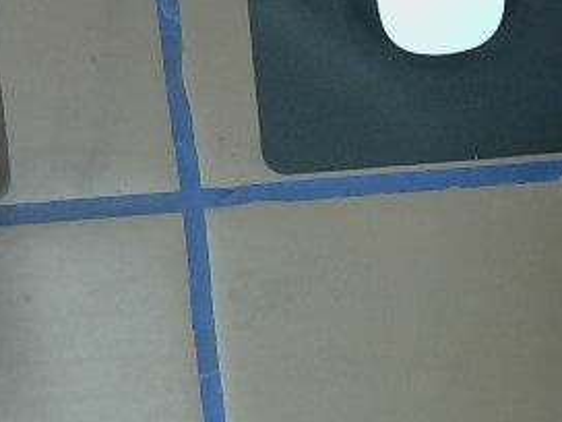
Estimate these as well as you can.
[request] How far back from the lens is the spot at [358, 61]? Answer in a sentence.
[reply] The distance from the camera to the spot at [358, 61] is 43.7 cm.
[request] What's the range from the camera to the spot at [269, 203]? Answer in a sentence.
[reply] The camera sees the spot at [269, 203] at a depth of 45.1 cm.
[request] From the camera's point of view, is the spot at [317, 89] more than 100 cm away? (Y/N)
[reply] N.
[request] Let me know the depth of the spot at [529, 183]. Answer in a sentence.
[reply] Relative to the camera, the spot at [529, 183] sits at a depth of 43.7 cm.
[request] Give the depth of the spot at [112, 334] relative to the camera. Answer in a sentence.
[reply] The distance from the camera to the spot at [112, 334] is 46.7 cm.
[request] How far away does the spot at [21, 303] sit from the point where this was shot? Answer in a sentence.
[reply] The range from the camera to the spot at [21, 303] is 46.9 cm.
